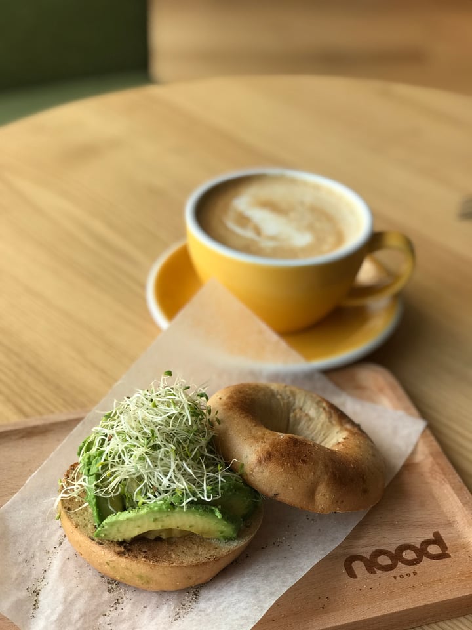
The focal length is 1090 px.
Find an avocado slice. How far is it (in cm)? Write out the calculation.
Position in the image: (168, 522)
Endpoints: (97, 528), (240, 520)
Size in the image = √((240 - 97)² + (528 - 520)²) = 143 px
Physical size ≈ 6.7 cm
Depth = focal length · physical size / size in the image = 1090 · 6.7 / 143 = 51.1 cm
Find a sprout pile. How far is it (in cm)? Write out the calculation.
Position in the image: (153, 449)
Endpoints: (62, 489), (213, 432)
Size in the image = √((213 - 62)² + (489 - 432)²) = 161 px
Physical size ≈ 7.8 cm
Depth = focal length · physical size / size in the image = 1090 · 7.8 / 161 = 52.8 cm
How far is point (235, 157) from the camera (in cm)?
86.1
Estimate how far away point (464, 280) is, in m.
0.745
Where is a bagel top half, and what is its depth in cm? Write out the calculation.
Position in the image: (297, 448)
Endpoints: (210, 399), (381, 494)
Size in the image = √((381 - 210)² + (494 - 399)²) = 196 px
Physical size ≈ 9.7 cm
Depth = focal length · physical size / size in the image = 1090 · 9.7 / 196 = 53.9 cm
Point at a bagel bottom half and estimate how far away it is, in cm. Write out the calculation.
Position in the image: (155, 552)
Endpoints: (69, 541), (232, 560)
Size in the image = √((232 - 69)² + (560 - 541)²) = 164 px
Physical size ≈ 7.7 cm
Depth = focal length · physical size / size in the image = 1090 · 7.7 / 164 = 51.2 cm
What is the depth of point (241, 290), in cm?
66.4
